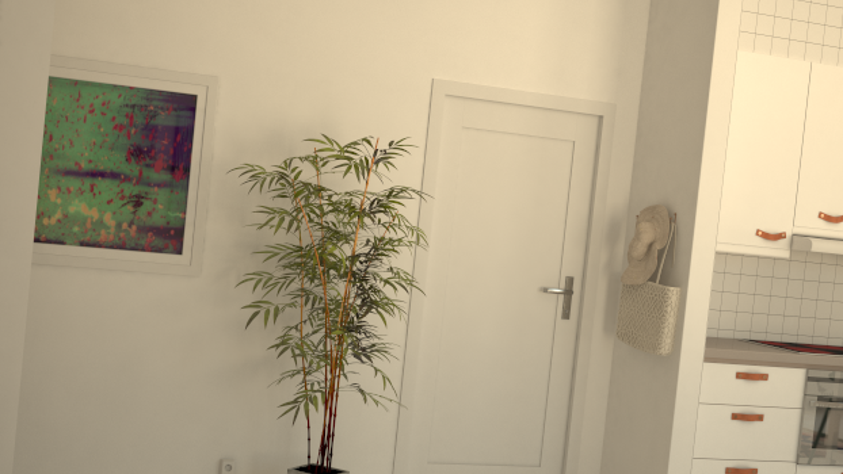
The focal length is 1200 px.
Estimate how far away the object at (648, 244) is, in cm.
561.4
